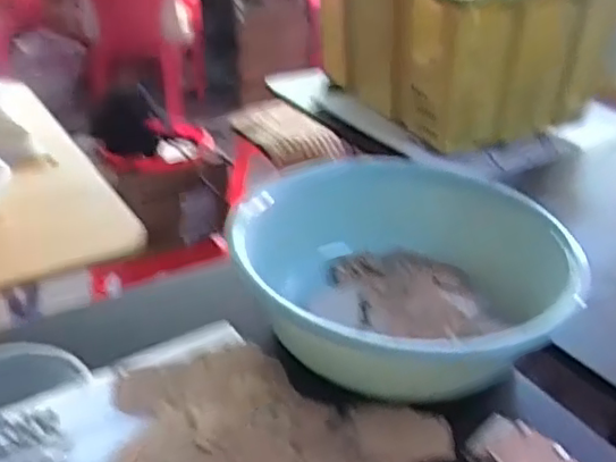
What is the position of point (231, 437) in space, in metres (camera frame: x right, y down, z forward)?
(-0.054, 0.147, 0.493)

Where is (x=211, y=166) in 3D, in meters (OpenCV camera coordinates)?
(-0.222, -0.149, 1.586)

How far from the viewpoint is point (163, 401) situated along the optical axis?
535mm

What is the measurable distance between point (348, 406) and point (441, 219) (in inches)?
10.92

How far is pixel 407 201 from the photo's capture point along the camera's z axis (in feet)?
2.55

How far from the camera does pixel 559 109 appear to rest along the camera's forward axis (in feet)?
3.91

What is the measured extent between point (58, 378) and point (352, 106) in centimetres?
94.6

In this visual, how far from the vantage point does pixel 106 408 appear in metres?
0.53

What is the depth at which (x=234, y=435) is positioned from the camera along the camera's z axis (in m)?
0.49

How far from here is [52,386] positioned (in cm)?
50.1

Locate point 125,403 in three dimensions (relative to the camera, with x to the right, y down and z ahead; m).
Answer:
(-0.140, 0.132, 0.534)

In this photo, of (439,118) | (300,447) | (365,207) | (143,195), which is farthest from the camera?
(143,195)

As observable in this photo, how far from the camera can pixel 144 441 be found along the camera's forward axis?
0.49m

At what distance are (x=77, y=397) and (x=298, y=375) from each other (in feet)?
0.57

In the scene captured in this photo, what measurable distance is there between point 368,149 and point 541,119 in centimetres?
30.0

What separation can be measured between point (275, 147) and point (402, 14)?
719mm

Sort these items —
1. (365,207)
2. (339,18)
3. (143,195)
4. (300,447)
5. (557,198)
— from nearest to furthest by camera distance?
(300,447) → (365,207) → (557,198) → (339,18) → (143,195)

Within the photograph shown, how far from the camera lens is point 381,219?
2.612 ft

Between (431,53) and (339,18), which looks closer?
(431,53)

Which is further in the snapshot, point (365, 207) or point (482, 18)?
point (482, 18)

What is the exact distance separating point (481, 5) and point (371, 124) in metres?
0.35

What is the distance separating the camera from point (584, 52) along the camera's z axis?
1.13 meters
